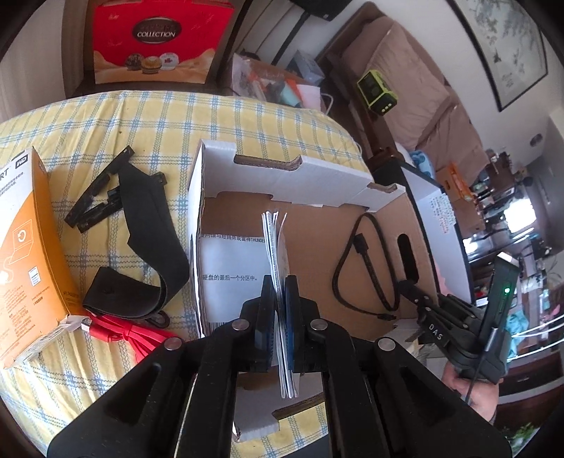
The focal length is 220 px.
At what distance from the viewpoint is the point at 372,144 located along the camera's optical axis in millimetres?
499

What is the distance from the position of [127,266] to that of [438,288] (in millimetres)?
380

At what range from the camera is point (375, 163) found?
493mm

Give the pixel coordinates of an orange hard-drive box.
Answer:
(25, 254)

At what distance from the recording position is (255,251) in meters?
0.171

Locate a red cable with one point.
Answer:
(120, 331)

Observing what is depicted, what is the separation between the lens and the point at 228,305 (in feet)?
0.475

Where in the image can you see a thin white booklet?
(277, 247)

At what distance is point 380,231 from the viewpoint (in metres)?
0.278

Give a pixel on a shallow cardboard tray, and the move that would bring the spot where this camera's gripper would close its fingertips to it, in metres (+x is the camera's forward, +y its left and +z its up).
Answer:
(282,173), offset (0.042, -0.002, 0.079)

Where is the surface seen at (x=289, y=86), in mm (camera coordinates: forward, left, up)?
(579, -30, 439)

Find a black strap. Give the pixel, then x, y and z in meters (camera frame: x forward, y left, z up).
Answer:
(141,226), at (0.140, 0.104, 0.001)

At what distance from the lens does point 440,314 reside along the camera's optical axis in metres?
0.167

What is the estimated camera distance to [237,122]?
0.769ft

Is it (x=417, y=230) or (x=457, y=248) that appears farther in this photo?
(x=457, y=248)

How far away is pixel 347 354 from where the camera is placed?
6.1cm

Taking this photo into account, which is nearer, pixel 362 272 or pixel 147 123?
pixel 147 123

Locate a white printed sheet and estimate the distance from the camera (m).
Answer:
(229, 278), 0.152 m

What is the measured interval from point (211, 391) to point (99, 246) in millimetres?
147

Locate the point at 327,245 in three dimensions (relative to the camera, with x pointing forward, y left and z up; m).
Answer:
(0.225, -0.050, -0.019)

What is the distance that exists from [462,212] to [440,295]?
1574 mm

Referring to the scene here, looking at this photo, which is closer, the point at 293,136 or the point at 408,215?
the point at 408,215

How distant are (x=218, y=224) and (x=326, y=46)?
1.042 metres
